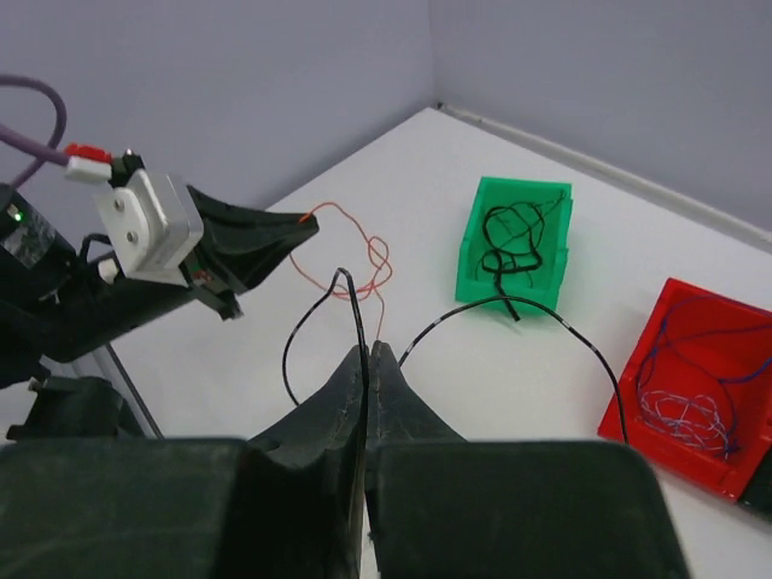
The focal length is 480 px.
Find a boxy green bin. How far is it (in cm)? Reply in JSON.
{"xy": [515, 202], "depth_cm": 65.6}
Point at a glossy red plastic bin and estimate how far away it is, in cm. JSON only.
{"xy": [695, 382], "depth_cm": 49.6}
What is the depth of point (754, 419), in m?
0.412
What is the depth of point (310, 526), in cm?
5.3
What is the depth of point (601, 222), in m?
0.675
